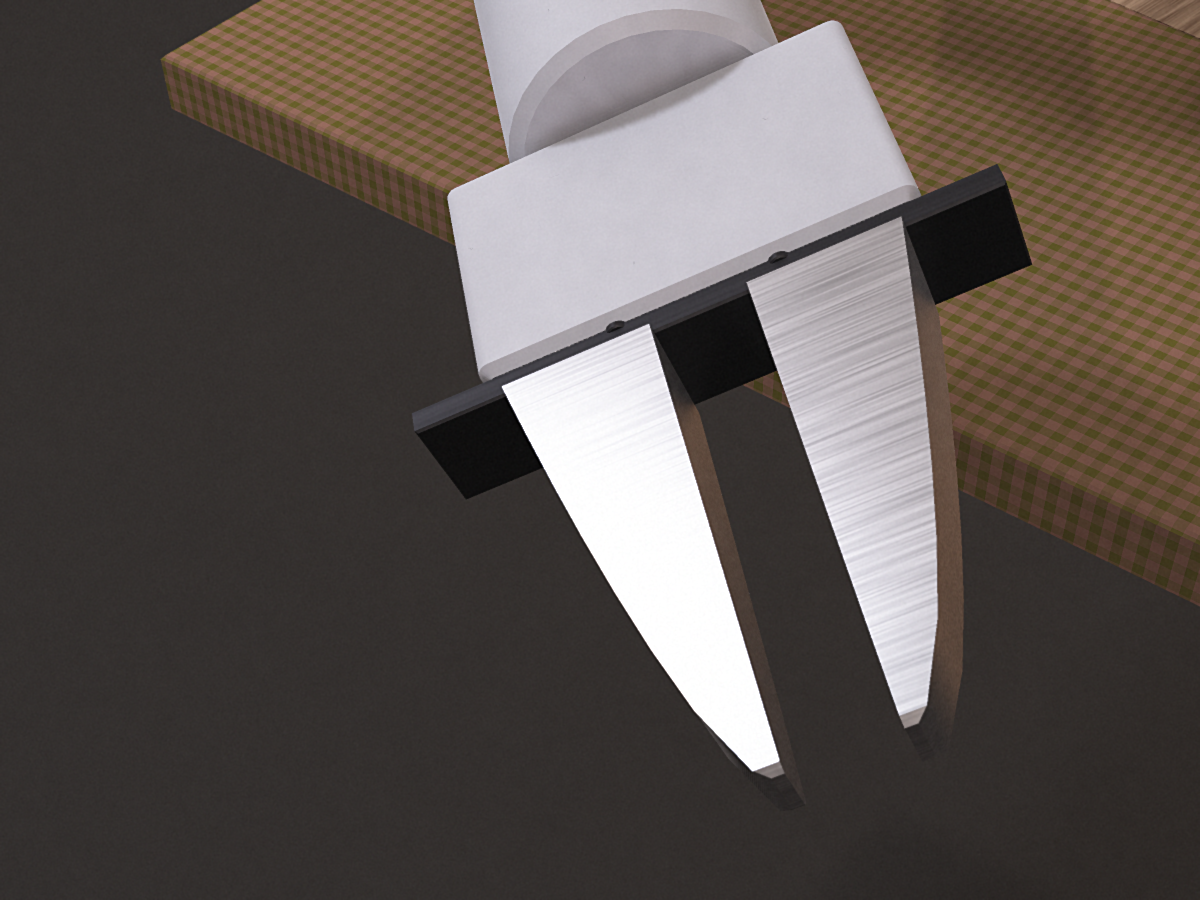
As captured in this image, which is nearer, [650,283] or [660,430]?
[660,430]

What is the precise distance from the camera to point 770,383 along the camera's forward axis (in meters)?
0.665

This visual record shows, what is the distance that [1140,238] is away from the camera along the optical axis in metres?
0.689

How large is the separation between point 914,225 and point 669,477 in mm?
68

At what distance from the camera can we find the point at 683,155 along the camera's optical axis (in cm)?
37.2

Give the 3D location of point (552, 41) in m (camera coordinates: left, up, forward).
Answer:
(0.010, 0.086, 0.384)

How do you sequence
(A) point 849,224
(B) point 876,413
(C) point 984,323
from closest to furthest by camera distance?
(B) point 876,413 < (A) point 849,224 < (C) point 984,323

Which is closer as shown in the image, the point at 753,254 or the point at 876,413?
the point at 876,413

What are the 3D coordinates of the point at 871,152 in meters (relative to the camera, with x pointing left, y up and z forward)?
(-0.052, 0.057, 0.351)

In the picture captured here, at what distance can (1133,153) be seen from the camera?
2.392 feet

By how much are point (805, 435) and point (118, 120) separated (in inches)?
72.89

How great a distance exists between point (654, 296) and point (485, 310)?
3.7 cm

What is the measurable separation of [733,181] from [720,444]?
1.274m

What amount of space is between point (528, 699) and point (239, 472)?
1.223ft

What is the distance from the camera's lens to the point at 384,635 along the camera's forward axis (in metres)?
1.479

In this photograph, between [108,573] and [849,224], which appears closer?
[849,224]

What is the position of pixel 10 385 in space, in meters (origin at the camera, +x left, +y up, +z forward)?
(0.556, 0.061, 1.715)

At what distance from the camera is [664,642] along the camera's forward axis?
0.999 ft

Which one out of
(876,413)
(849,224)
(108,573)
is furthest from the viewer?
(108,573)

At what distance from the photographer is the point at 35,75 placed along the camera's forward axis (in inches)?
83.10

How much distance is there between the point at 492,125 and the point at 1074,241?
241 mm

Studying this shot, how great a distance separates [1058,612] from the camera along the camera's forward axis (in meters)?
1.479

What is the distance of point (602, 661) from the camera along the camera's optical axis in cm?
145.3
